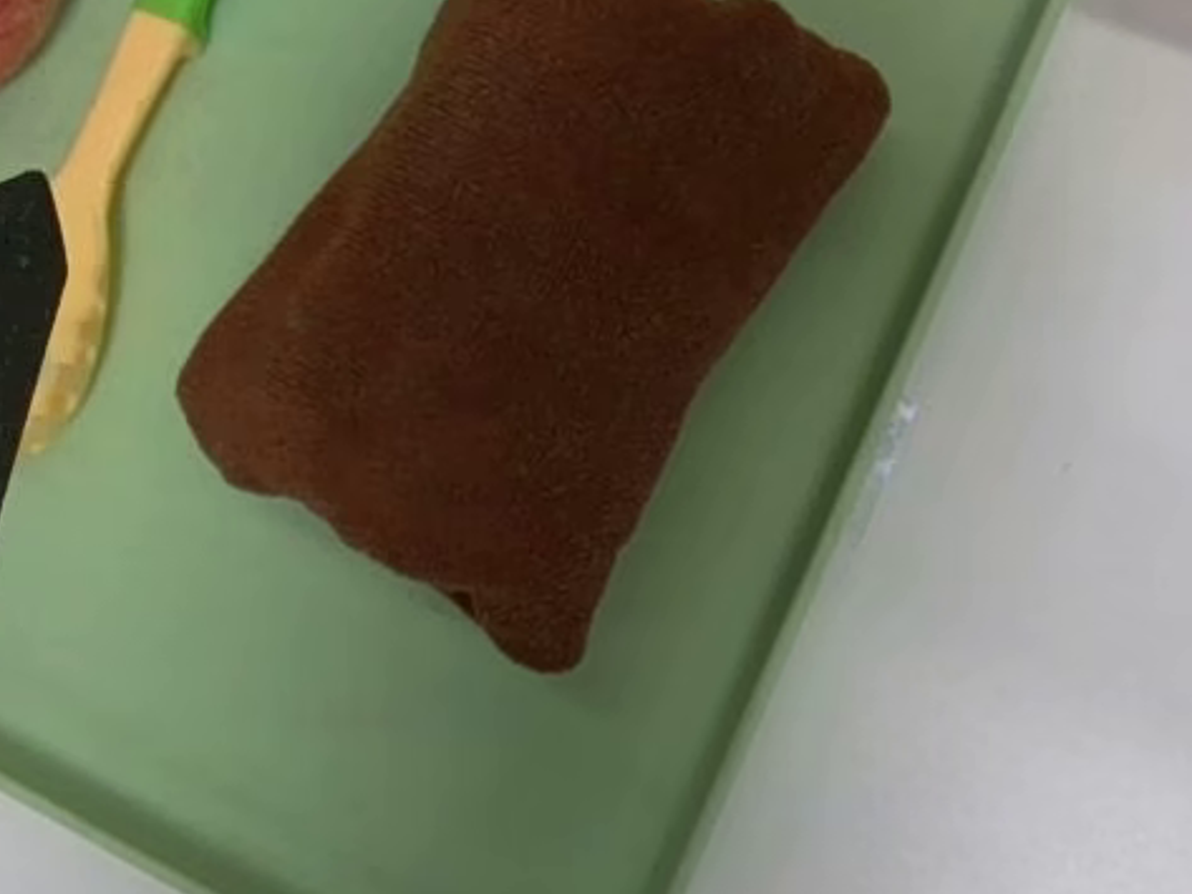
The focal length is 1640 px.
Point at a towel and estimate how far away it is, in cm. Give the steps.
Location: (545, 260)
Edges: (355, 150), (710, 372)
Size in the image = sqrt((710 - 355)^2 + (372 - 150)^2) = 419 px
Actual size: about 7.3 cm
Depth = focal length * actual size / size in the image = 1640 * 7.3 / 419 = 28.6 cm
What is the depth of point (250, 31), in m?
0.353
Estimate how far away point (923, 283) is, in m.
0.317
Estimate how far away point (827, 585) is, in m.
0.309
